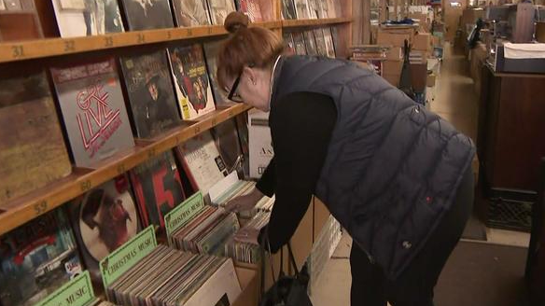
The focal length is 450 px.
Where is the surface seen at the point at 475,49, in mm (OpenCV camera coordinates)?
(3570, -1814, 8079)

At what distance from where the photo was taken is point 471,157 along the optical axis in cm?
131

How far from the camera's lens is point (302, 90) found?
3.83ft

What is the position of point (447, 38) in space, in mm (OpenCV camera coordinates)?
(6365, -4161, 16691)

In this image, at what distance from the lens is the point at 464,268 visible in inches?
99.9

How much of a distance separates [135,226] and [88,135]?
0.42 m

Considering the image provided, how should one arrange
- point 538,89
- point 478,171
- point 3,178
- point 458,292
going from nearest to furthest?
point 3,178 → point 458,292 → point 538,89 → point 478,171

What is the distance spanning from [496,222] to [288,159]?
2.35 m

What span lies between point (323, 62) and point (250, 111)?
975 mm

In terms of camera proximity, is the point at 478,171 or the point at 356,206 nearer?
the point at 356,206

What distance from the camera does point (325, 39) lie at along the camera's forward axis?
11.7 feet

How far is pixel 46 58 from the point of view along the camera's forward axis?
4.04 ft

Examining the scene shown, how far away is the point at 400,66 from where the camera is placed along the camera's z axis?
14.1 ft

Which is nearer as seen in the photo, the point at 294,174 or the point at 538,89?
the point at 294,174

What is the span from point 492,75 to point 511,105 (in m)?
0.44

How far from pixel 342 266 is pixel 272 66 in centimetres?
165

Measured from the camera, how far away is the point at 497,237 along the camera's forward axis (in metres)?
2.85

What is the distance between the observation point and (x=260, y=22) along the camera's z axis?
213cm

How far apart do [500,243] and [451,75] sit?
7817 mm

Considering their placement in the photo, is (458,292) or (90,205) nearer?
(90,205)

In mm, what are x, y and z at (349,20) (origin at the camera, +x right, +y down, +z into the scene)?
(677, -1162, 4018)

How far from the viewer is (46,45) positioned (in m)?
1.02

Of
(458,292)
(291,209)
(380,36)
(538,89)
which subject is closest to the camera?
(291,209)
